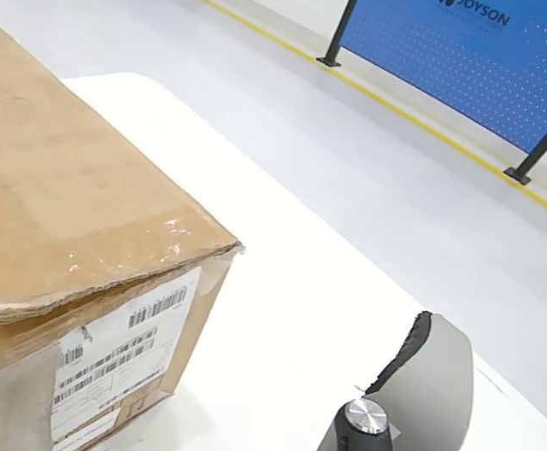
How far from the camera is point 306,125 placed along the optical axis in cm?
229.8

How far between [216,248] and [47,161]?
92 millimetres

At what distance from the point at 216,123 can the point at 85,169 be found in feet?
6.24

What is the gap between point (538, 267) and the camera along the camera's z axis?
1.99 m

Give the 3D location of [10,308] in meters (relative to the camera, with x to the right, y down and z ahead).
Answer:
(-0.089, 0.027, 0.122)

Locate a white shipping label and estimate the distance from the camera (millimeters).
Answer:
[120, 363], 187 millimeters

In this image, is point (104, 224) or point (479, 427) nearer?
point (104, 224)

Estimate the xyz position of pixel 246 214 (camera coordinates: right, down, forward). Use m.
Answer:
(-0.037, -0.011, 0.479)

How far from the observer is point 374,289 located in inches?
18.12

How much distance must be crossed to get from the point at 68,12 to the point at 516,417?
294.6cm

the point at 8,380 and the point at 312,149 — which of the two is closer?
the point at 8,380

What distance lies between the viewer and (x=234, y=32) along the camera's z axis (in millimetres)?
3061

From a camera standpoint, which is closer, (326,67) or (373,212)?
(373,212)

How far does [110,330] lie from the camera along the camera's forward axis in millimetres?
163

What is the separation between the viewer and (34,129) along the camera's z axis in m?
0.20

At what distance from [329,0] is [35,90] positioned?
125.35 inches

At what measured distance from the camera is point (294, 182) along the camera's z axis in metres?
1.85

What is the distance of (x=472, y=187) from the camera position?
2.37 m
